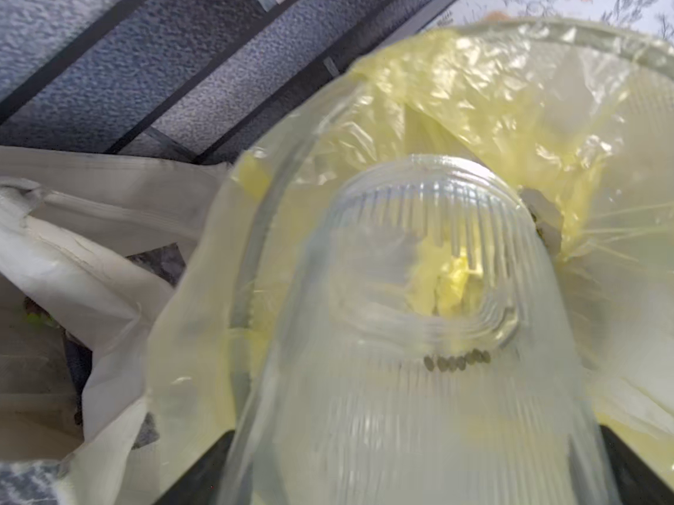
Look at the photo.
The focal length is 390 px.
Looking through the camera, pixel <229, 439> is about 10 cm away.
The camera is separated from pixel <178, 52> by 42 cm.
Ranking pixel <205, 358> and pixel <154, 172> by depth, the farther comes out as pixel <154, 172>.
From the lens, pixel <330, 0> is about 45 cm away.
Pixel <23, 295> sits 48 cm from the camera.
